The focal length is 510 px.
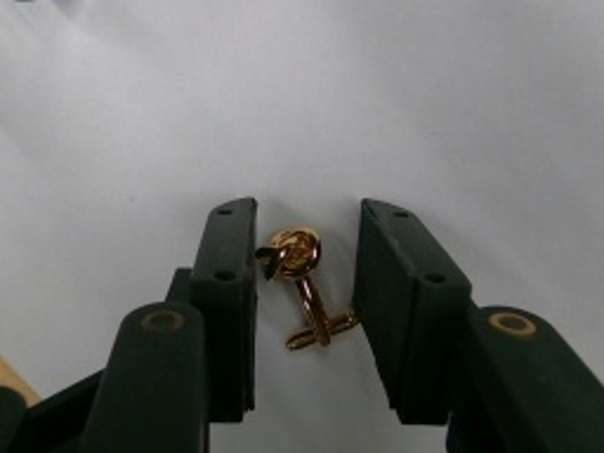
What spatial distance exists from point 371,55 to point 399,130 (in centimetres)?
1.7

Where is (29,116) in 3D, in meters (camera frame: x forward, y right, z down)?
(0.109, -0.061, -0.024)

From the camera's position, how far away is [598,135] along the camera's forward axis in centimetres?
10.9

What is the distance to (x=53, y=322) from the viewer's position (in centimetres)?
11.6

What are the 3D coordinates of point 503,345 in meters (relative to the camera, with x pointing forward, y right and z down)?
(0.065, 0.025, 0.015)

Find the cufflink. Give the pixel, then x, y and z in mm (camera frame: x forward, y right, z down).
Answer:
[300, 286], at (112, 0, 13)

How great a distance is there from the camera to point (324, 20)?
0.106 meters

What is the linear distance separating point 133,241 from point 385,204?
5.6cm

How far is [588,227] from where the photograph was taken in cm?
11.1

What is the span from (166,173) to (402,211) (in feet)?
0.166

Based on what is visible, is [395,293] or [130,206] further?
[130,206]

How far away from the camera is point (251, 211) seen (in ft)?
0.332

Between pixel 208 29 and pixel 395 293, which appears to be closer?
pixel 395 293

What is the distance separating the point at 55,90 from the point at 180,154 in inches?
1.22

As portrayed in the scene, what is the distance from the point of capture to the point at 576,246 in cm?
11.2

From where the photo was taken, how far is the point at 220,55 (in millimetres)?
107

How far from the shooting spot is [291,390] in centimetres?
11.8
